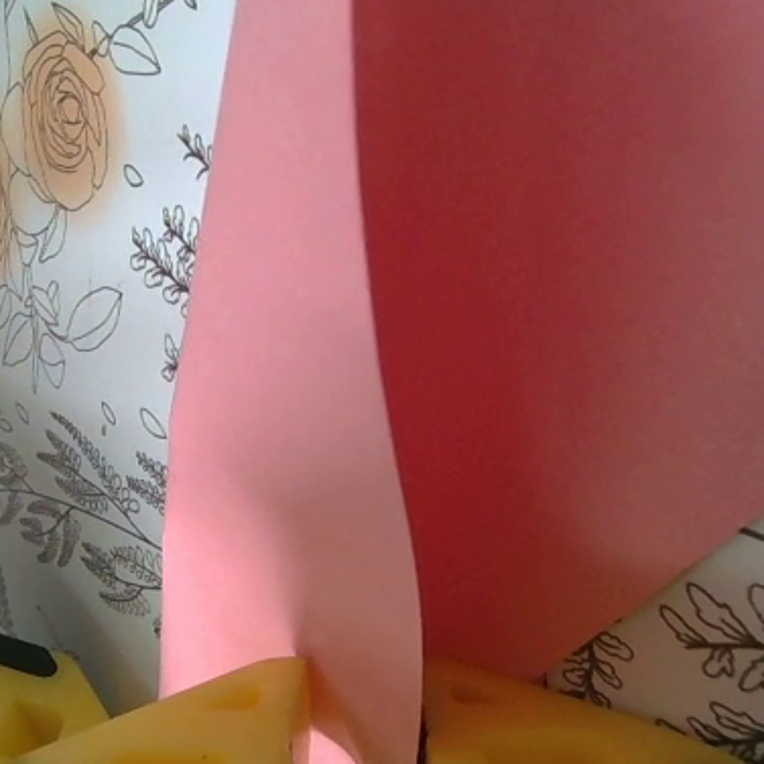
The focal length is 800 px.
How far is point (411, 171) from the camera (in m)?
0.069
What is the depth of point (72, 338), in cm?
13.5
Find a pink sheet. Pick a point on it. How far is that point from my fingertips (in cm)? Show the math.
Where the fingertips would meet: at (357, 691), depth ≈ 9.3 cm
Pink sheet: at (677, 246), depth ≈ 5.9 cm
Forward = object depth - fingertip depth = 5.9 - 9.3 = -3.4 cm
Right of the fingertips ≈ 2.4 cm
Down from the fingertips ≈ -4.6 cm
Total distance = sqrt(forward^2 + right^2 + down^2) = sqrt((-3.4)^2 + 2.4^2 + (-4.6)^2) = 6.2 cm
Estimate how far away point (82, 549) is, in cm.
15.1
